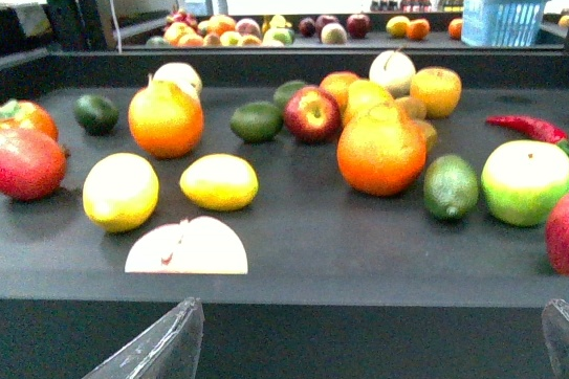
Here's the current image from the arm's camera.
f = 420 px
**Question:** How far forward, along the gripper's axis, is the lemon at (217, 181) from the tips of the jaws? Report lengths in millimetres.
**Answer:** 314 millimetres ahead.

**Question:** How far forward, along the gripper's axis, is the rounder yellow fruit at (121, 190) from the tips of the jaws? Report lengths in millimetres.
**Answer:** 276 millimetres ahead.

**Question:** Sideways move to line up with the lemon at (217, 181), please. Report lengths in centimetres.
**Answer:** It's 13.0 centimetres to the left.

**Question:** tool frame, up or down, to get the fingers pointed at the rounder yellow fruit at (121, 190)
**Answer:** Move down.

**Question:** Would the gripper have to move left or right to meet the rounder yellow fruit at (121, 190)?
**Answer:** Left, that's it.

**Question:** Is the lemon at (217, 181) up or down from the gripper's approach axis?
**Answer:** It's down.

